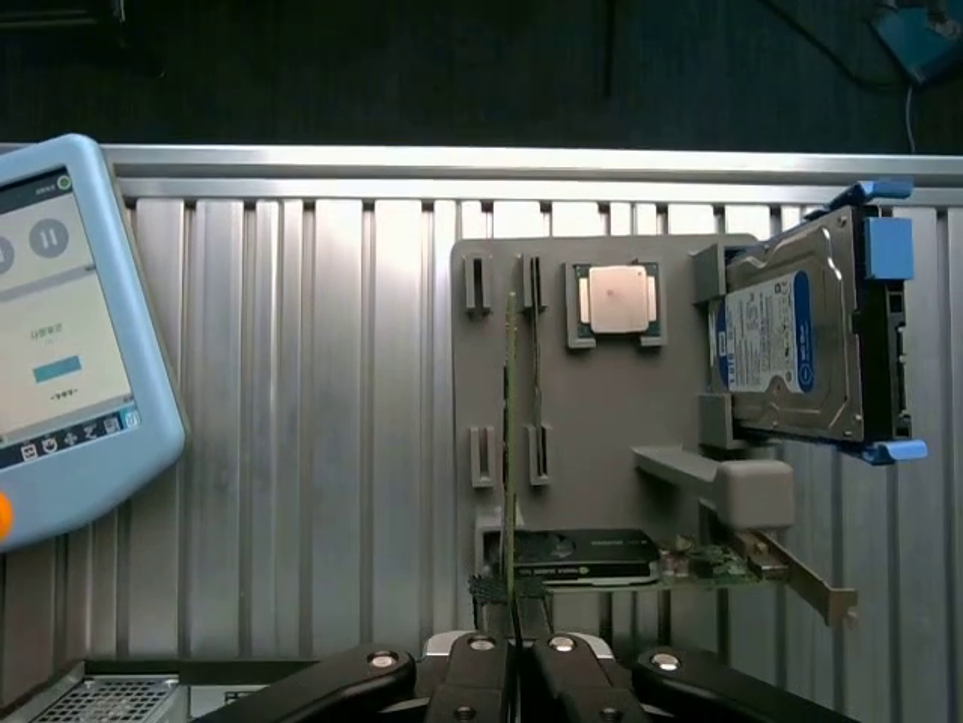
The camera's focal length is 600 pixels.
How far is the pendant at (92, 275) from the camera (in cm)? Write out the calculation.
True span ≈ 22.7 cm
Endpoints: (92, 140), (92, 520)
Span in pixels = 520 − 140 = 380 px
Distance = focal length × true span / span in pixels = 600 × 22.7 / 380 = 35.8 cm
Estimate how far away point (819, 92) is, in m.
1.322
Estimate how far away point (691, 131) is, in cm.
129.5
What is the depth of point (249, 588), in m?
0.385
